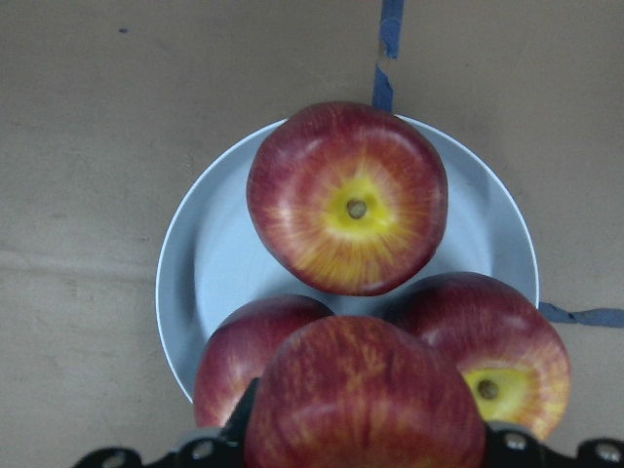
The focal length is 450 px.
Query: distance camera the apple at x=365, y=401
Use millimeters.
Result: 101 mm.
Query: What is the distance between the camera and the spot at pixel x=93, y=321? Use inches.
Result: 9.4 in.
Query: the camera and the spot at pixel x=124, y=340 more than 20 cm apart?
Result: Yep.
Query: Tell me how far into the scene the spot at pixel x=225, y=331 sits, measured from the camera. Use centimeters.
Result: 18.9 cm.
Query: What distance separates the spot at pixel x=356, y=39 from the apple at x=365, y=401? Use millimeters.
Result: 172 mm.
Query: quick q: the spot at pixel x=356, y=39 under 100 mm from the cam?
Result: Nope.
